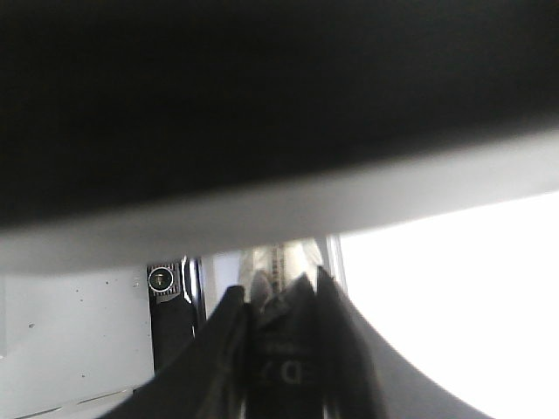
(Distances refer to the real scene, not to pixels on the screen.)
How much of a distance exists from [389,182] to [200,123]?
6.6 cm

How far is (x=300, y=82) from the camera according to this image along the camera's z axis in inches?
5.15

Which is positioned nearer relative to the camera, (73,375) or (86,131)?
(86,131)

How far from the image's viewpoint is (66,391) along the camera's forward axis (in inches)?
23.49

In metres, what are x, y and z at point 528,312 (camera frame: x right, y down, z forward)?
(0.159, 0.071, 0.273)

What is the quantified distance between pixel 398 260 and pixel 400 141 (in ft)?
0.787

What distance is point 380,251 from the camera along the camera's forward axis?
37.3cm

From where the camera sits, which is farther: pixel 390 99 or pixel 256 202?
pixel 256 202

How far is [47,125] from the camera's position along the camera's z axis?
139 millimetres

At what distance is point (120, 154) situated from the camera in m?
0.140

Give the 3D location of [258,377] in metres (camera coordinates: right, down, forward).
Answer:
(-0.004, 0.038, 0.092)

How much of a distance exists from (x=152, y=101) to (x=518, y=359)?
0.902ft

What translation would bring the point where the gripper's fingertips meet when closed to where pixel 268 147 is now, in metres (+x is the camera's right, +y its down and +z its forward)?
(-0.006, -0.048, 0.021)

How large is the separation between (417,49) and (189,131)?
0.073 metres

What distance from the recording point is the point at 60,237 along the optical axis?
6.19 inches

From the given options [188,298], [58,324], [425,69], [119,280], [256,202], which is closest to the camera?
[425,69]

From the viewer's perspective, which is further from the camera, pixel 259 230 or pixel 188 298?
pixel 188 298

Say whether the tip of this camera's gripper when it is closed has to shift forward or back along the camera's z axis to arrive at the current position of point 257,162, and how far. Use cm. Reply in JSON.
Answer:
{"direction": "forward", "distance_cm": 2.3}

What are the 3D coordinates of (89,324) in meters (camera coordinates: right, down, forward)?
(-0.288, 0.192, 0.667)

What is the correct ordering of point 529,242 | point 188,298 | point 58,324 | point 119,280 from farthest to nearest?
point 188,298, point 119,280, point 58,324, point 529,242

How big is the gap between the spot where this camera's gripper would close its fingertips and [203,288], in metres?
1.002

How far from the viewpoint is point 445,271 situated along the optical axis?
32.1 cm

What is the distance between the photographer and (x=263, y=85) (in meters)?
0.131

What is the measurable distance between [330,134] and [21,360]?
55.2 cm

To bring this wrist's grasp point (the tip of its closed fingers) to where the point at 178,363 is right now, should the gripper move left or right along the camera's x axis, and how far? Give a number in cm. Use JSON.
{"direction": "left", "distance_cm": 2.1}

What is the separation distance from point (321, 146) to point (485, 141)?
5.0 centimetres

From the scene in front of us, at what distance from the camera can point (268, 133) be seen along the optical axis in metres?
0.136
